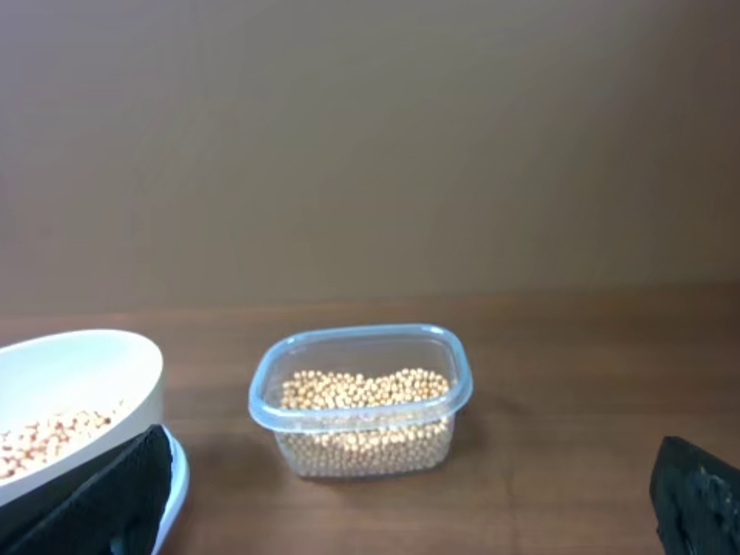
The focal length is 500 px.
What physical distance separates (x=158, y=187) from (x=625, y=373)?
0.553 m

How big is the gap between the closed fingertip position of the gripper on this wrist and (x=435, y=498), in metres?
0.278

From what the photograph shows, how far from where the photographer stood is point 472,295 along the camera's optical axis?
63.2cm

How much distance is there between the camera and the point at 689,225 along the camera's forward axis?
1.903 ft

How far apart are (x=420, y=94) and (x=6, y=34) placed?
44.2 cm

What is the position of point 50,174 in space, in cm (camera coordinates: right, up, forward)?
(-37.6, 12.1, 61.9)

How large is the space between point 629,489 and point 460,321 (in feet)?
0.899

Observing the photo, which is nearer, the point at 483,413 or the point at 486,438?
the point at 486,438

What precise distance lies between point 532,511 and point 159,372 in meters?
0.263

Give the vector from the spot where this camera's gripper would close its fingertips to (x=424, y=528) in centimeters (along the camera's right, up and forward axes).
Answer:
(2.8, -12.8, 22.7)

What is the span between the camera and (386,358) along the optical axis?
42.9cm

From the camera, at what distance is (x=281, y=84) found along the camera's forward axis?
21.87 inches

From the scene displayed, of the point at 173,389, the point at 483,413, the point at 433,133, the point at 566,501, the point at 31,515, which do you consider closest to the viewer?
the point at 31,515

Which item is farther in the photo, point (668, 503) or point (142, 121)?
point (142, 121)

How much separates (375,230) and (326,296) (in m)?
0.112

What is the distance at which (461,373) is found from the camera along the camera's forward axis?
0.352 m

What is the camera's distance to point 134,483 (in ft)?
0.282

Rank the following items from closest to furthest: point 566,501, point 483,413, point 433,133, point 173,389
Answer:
1. point 566,501
2. point 483,413
3. point 173,389
4. point 433,133

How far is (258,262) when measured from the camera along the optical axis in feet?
2.115

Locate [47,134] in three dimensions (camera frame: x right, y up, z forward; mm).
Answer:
(-367, 163, 599)

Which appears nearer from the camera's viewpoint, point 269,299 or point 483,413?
point 483,413

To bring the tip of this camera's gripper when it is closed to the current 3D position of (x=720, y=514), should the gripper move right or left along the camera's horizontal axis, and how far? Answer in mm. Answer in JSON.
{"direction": "right", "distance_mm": 45}

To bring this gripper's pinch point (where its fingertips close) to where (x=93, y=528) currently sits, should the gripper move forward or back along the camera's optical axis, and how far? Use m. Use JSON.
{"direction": "back", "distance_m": 0.018}

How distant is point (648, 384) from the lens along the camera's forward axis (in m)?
0.431

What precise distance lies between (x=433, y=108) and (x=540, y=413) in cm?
34.3

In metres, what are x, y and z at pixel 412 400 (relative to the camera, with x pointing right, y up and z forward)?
(0.035, -0.100, 0.406)

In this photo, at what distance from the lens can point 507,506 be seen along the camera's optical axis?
1.078 feet
